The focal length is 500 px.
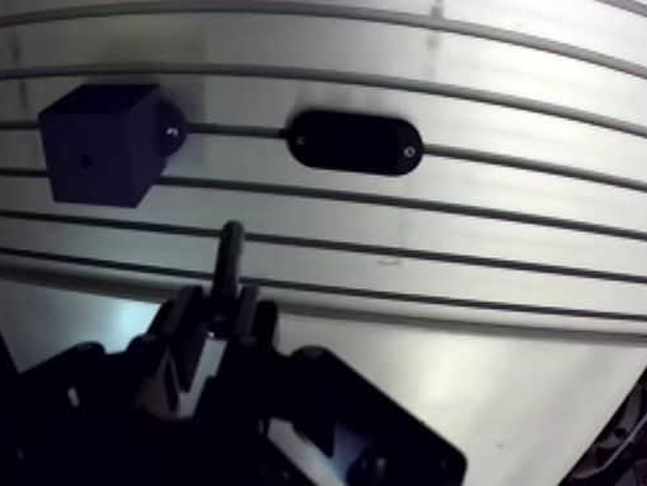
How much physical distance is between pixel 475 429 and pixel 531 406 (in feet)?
0.246

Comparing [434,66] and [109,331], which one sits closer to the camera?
[434,66]

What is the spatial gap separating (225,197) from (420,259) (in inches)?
7.07

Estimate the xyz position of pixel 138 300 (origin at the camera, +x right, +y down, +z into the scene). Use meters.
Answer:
(-0.185, 0.057, 0.470)

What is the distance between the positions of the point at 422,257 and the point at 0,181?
16.60 inches

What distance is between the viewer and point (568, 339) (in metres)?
0.470

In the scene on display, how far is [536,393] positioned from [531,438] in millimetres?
95

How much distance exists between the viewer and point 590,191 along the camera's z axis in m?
0.386

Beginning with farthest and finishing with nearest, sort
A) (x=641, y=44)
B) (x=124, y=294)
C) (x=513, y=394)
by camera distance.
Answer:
(x=513, y=394)
(x=124, y=294)
(x=641, y=44)

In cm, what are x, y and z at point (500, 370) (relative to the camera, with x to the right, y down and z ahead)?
(18.9, 13.5, 49.3)

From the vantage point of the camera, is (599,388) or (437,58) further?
(599,388)

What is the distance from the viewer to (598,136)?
1.174ft

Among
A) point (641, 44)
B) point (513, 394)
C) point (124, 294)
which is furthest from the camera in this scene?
point (513, 394)

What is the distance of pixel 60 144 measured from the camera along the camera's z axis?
0.319 meters

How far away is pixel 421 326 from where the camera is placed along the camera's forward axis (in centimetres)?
47.2

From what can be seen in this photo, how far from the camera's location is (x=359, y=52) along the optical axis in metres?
0.341

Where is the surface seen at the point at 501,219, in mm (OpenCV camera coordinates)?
(155, -21, 411)

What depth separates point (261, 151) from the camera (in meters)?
0.392

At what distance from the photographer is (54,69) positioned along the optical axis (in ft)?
1.181

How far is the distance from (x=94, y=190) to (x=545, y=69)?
0.351 meters

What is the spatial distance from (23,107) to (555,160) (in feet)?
1.522

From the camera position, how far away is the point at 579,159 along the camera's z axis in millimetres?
370

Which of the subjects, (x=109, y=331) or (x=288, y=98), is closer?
(x=288, y=98)
